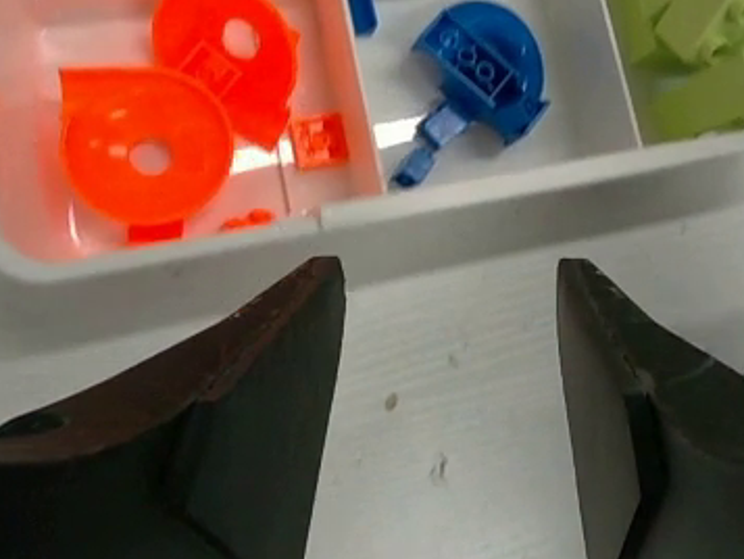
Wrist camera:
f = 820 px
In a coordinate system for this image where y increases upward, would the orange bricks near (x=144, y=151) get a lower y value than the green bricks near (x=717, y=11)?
Yes.

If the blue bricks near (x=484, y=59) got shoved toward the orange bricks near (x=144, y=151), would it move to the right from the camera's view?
No.

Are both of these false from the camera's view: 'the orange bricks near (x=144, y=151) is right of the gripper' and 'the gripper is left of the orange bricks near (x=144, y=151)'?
Yes.

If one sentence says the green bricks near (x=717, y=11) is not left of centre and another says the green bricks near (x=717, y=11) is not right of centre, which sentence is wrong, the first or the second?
The second.

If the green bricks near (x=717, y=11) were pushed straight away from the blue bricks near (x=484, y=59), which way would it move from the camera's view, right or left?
Right.

